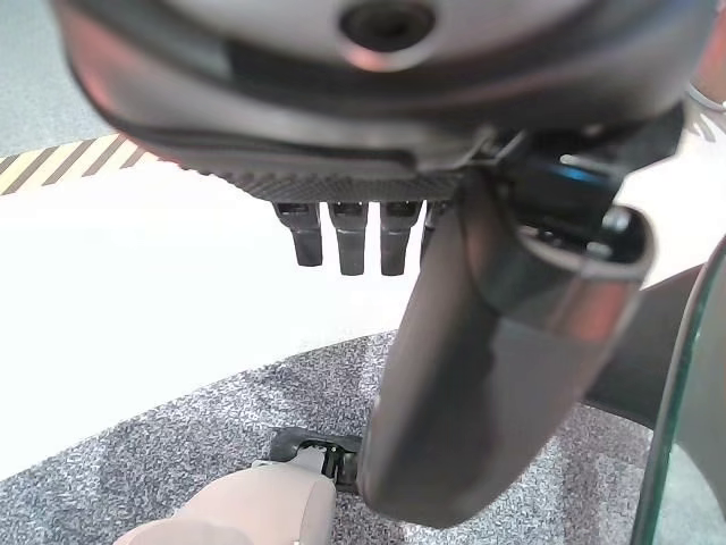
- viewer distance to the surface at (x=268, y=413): 0.463 metres
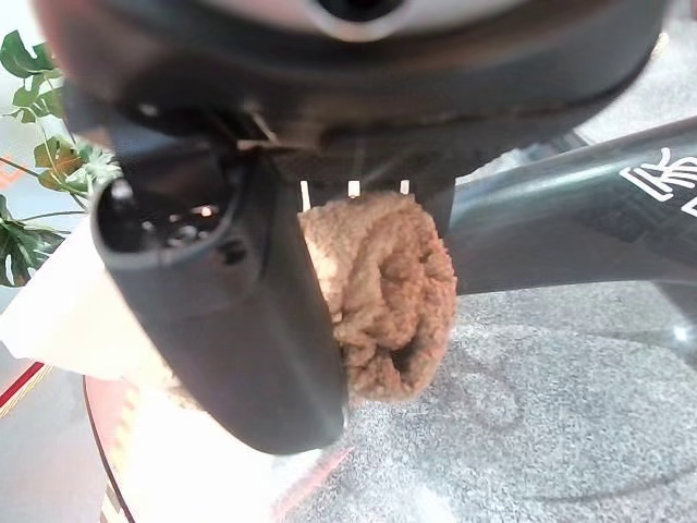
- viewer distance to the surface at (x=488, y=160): 0.064 metres
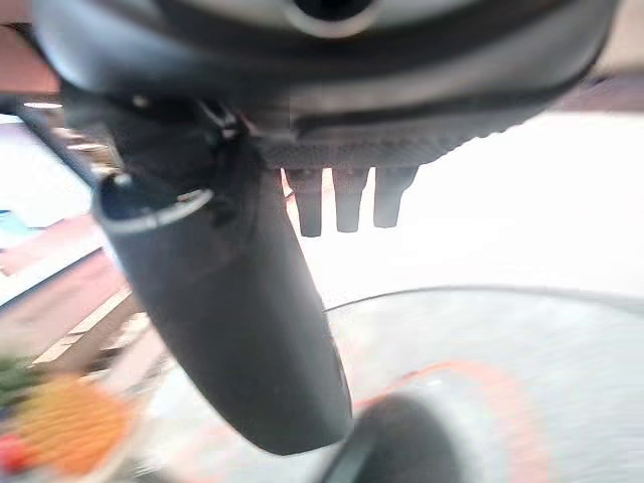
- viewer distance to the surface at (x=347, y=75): 0.045 metres
